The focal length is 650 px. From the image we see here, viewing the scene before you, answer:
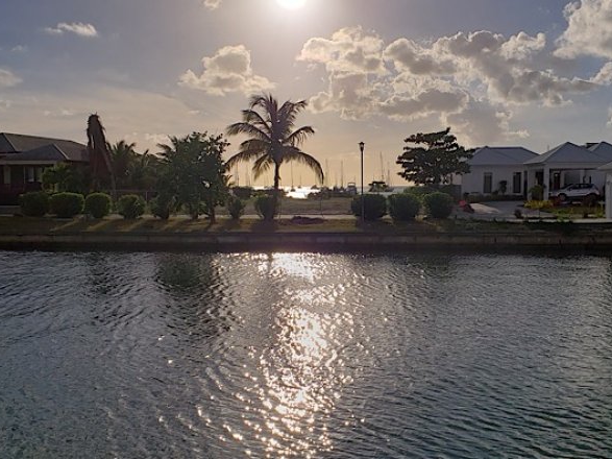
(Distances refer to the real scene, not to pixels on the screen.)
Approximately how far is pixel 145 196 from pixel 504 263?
25858 mm

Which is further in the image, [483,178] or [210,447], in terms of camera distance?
[483,178]

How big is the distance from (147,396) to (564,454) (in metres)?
5.82

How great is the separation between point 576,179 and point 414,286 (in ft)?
112

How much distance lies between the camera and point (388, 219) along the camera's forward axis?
31.8m

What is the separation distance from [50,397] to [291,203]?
34711mm

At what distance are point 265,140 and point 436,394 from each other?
83.3 feet

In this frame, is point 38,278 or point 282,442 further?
point 38,278

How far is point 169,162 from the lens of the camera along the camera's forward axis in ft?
105

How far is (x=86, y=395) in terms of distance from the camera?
9.80m

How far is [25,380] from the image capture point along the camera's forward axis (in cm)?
1063

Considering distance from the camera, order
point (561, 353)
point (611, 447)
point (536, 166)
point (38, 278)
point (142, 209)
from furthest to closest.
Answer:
point (536, 166), point (142, 209), point (38, 278), point (561, 353), point (611, 447)

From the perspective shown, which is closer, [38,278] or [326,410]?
[326,410]

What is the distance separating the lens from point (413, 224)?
29913 millimetres

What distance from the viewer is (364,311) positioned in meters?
15.1

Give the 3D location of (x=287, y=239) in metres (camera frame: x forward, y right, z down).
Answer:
(28.31, -0.80, 0.43)

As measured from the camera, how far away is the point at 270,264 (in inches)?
924

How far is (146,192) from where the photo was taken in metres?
41.9

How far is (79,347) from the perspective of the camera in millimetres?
12400

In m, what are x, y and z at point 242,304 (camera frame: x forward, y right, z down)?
(16.27, -1.58, 1.86)

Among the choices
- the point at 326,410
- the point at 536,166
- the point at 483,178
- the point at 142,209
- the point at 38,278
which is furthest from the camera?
the point at 483,178

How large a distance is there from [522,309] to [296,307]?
545 cm

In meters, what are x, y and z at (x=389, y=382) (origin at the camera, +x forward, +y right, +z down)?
(10.02, 1.31, 2.39)
